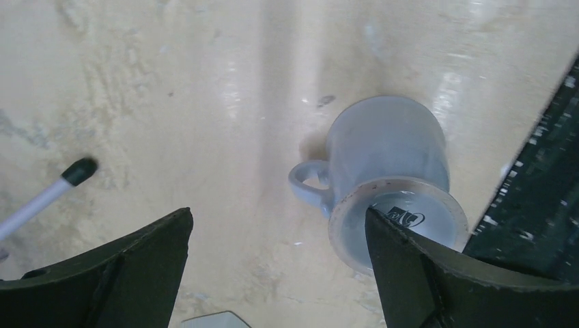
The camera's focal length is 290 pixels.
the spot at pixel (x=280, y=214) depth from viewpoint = 11 inches.
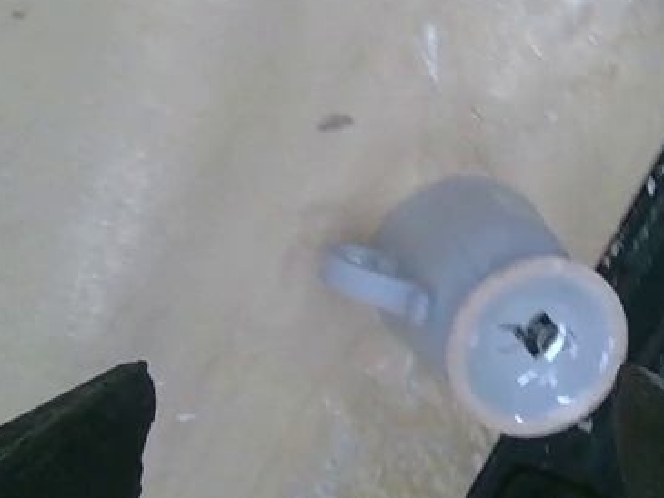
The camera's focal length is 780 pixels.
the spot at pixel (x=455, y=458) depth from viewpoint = 15 inches.
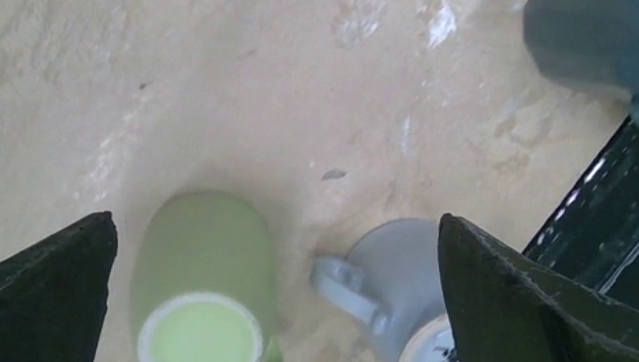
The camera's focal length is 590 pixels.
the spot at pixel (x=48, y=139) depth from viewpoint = 13 inches.
